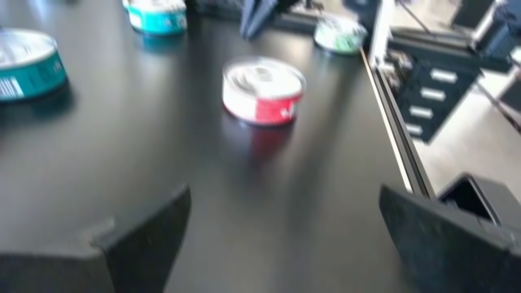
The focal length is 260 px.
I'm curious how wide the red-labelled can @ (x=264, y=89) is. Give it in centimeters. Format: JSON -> {"value_cm": 7.9}
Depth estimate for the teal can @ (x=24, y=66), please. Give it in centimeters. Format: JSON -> {"value_cm": 22.9}
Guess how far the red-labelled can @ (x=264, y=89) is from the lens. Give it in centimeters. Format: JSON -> {"value_cm": 25.2}
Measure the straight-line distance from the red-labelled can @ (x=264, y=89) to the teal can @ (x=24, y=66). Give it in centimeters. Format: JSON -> {"value_cm": 21.3}
